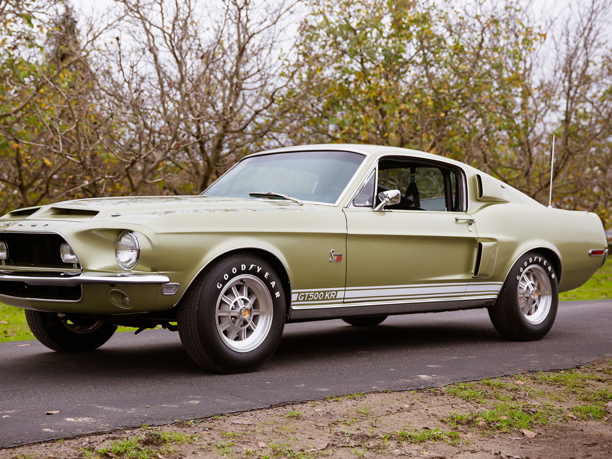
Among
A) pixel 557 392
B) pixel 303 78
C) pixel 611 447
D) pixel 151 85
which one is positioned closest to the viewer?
pixel 611 447

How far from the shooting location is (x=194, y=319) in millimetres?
4560

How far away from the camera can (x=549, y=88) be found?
59.6ft

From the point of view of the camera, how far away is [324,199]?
560 centimetres

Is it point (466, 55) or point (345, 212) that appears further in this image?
point (466, 55)

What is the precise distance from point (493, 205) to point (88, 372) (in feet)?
13.5

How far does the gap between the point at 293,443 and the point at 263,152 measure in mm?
3666

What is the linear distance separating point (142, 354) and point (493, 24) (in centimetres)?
1415

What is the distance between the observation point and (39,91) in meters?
13.0

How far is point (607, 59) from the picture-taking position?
19045 millimetres

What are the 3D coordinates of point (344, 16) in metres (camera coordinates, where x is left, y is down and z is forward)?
(-0.91, -5.13, 16.82)

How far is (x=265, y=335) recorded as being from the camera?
195 inches

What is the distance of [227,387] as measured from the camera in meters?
4.44

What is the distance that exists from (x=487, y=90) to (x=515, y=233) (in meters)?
10.7

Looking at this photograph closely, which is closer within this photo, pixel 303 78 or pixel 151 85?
pixel 151 85

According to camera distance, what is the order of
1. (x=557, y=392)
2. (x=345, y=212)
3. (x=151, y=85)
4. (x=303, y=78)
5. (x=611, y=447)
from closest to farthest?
(x=611, y=447) → (x=557, y=392) → (x=345, y=212) → (x=151, y=85) → (x=303, y=78)

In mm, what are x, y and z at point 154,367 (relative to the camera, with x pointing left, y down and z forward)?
(1139, 1035, 5211)

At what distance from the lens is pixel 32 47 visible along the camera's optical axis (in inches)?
507

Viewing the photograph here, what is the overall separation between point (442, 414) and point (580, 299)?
9.77 meters

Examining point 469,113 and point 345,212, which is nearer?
point 345,212

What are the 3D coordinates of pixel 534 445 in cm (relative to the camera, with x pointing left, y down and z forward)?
(-113, 107, 350)

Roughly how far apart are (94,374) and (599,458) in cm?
326

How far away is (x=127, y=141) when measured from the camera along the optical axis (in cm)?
1244
